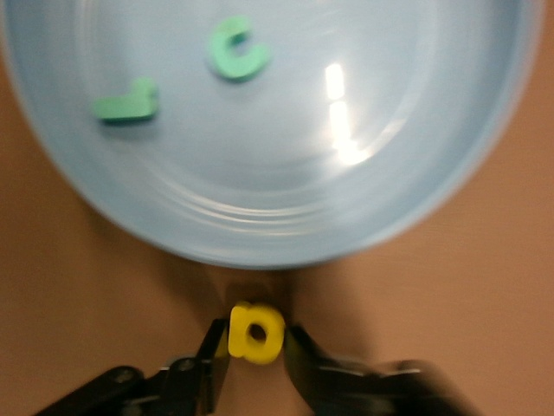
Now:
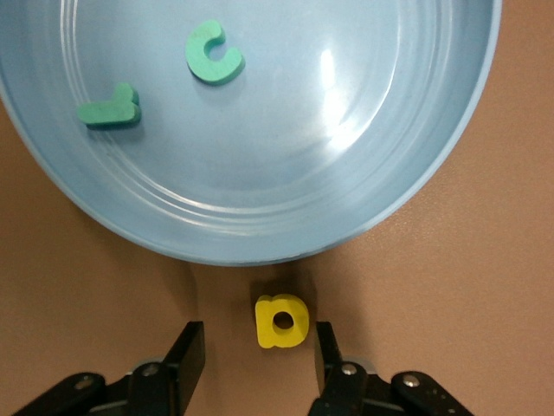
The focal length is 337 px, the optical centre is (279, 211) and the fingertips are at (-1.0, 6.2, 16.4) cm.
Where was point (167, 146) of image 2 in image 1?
[181, 143]
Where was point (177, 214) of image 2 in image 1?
[185, 211]
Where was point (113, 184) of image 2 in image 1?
[125, 181]
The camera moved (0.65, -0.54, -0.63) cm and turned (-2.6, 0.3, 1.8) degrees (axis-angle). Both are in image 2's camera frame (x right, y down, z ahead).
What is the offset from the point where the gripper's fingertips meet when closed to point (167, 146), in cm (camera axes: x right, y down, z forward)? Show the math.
Match in image 1: (181, 143)
Lens distortion: small
Corrected for the turn = (181, 143) rotated by (2.6, -0.3, -1.8) degrees = (176, 130)
Disparity in y = 130 − 146 = -16 px
Pixels from centre = 130 − 211 = -81 px
Depth = (focal length × move down − pixels from centre × move ahead) / disparity = (337 × (-0.54) − (-81) × (-0.63)) / (-16) = (-181.98 − 51.03) / (-16) = -233.01 / (-16) = 14.6 cm
Right of the camera = (x − centre x) × depth / focal length = (167 − 279) × 14.6 / 337 = -4.9 cm
Down from the camera = (y − centre y) × depth / focal length = (146 − 211) × 14.6 / 337 = -2.8 cm
From the fingertips = (right, down, depth) − fingertips = (-4.9, -2.8, 14.6) − (-1.0, 6.2, 16.4) = (-3.9, -9.0, -1.8) cm
Would closing now pinch that exact spot? no
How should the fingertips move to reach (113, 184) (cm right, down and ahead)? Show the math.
Match in image 1: (125, 181)
Lens distortion: small
Corrected for the turn = (125, 181) rotated by (2.6, -0.3, -1.8) degrees = (121, 170)
Disparity in y = 170 − 184 = -14 px
Pixels from centre = 170 − 211 = -41 px
Depth = (focal length × move down − pixels from centre × move ahead) / disparity = (337 × (-0.54) − (-41) × (-0.63)) / (-14) = (-181.98 − 25.83) / (-14) = -207.81 / (-14) = 14.8 cm
Right of the camera = (x − centre x) × depth / focal length = (113 − 279) × 14.8 / 337 = -7.3 cm
Down from the camera = (y − centre y) × depth / focal length = (184 − 211) × 14.8 / 337 = -1.2 cm
From the fingertips = (right, down, depth) − fingertips = (-7.3, -1.2, 14.8) − (-1.0, 6.2, 16.4) = (-6.3, -7.4, -1.6) cm
Would closing now pinch that exact spot? no
